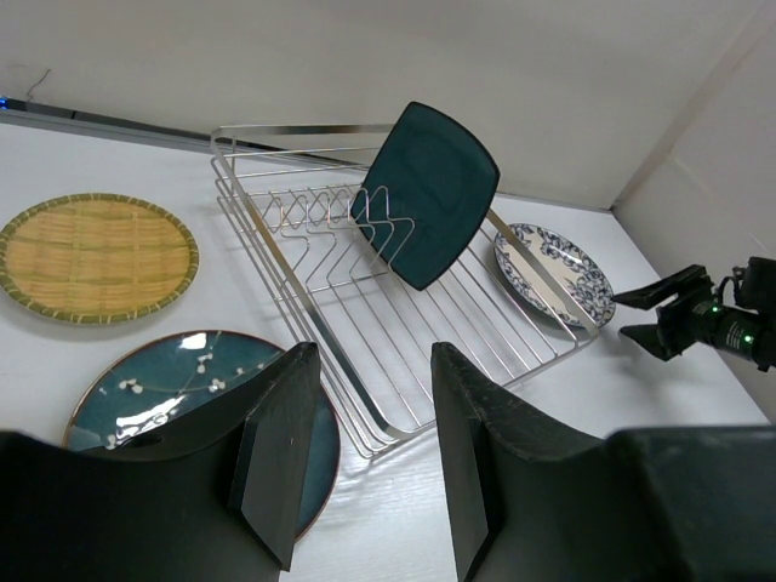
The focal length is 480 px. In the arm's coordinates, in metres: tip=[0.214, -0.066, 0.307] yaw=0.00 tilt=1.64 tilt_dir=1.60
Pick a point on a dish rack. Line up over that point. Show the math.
Dish rack: pixel (341, 297)
Spot straight below the gripper: (248, 579)
Gap right in the image ≈ 0.050 m
Gap up in the image ≈ 0.308 m
Image right, in the arm's axes = (cos(yaw), sin(yaw)) = (cos(0.00), sin(0.00)) = (1.000, 0.000)
Image up, in the arm's axes = (-sin(yaw), cos(yaw)) = (0.000, 1.000)
Move = gap right · image right + gap up · image up = 0.050 · (1.000, 0.000) + 0.308 · (0.000, 1.000) = (0.050, 0.308) m
New position = tip + move = (0.214, -0.066) + (0.050, 0.308) = (0.264, 0.242) m
Length of the move = √(0.050² + 0.308²) = 0.312 m
Already lined up (within 0.02 m)? 0.312 ≥ 0.02, so no
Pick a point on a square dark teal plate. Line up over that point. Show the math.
Square dark teal plate: pixel (438, 175)
Spot straight below the gripper: (248, 579)
Gap right in the image ≈ 0.116 m
Gap up in the image ≈ 0.382 m
Image right, in the arm's axes = (cos(yaw), sin(yaw)) = (cos(0.00), sin(0.00)) = (1.000, 0.000)
Image up, in the arm's axes = (-sin(yaw), cos(yaw)) = (0.000, 1.000)
Move = gap right · image right + gap up · image up = 0.116 · (1.000, 0.000) + 0.382 · (0.000, 1.000) = (0.116, 0.382) m
New position = tip + move = (0.214, -0.066) + (0.116, 0.382) = (0.330, 0.316) m
Length of the move = √(0.116² + 0.382²) = 0.399 m
Already lined up (within 0.02 m)? 0.399 ≥ 0.02, so no
